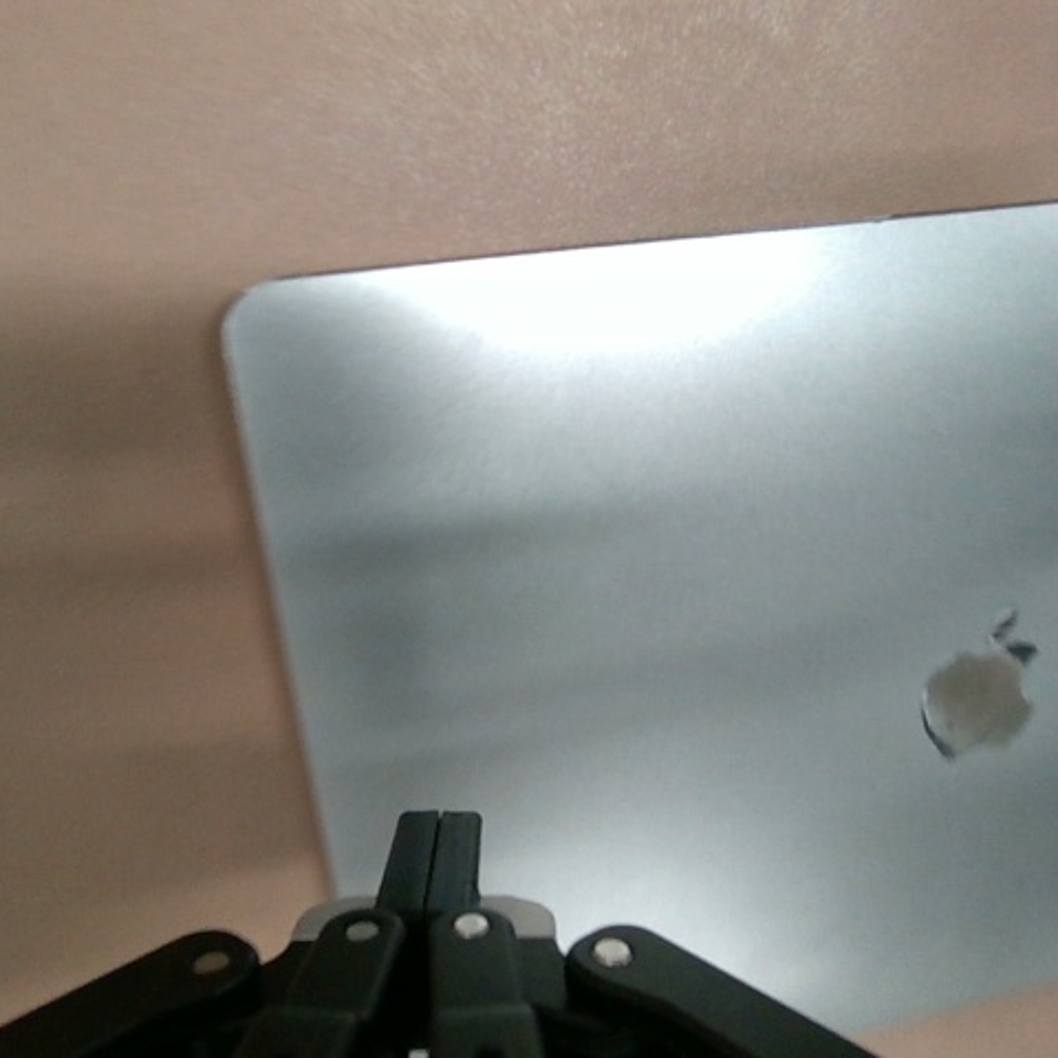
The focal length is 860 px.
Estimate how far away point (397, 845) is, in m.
0.15
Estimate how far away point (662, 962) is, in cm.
10.7
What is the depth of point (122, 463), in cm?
15.6
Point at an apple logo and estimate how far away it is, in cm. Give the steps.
Location: (977, 699)
Edge pixels: (932, 739), (1035, 656)
Apparent size = √((1035 - 932)² + (739 - 656)²) = 132 px
Actual size ≈ 3.2 cm
Distance from the camera = focal length × actual size / apparent size = 860 × 3.2 / 132 = 20.8 cm
